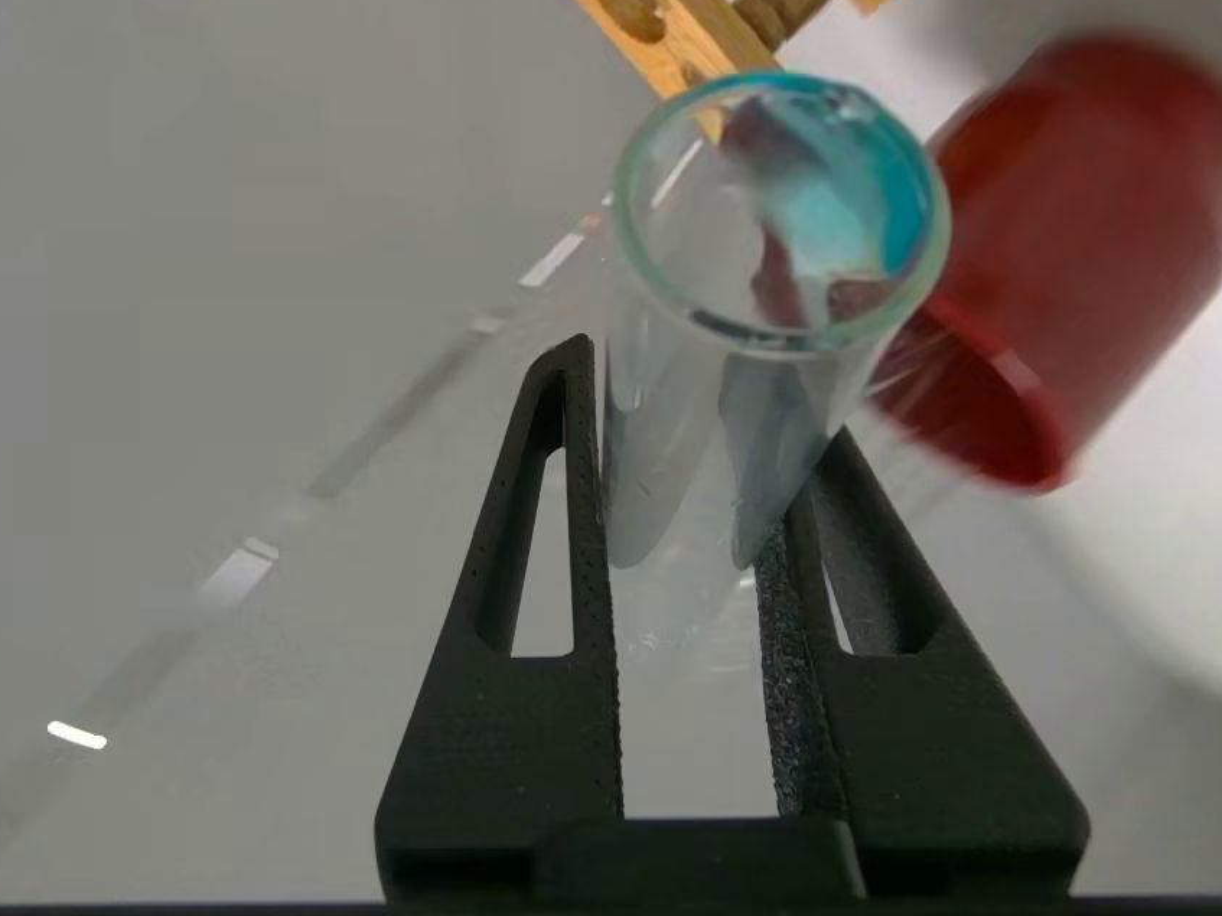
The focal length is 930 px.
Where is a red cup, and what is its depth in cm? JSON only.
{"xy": [1104, 160], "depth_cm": 20.5}
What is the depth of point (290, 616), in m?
0.394
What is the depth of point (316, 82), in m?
0.378
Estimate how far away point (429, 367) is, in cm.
39.8
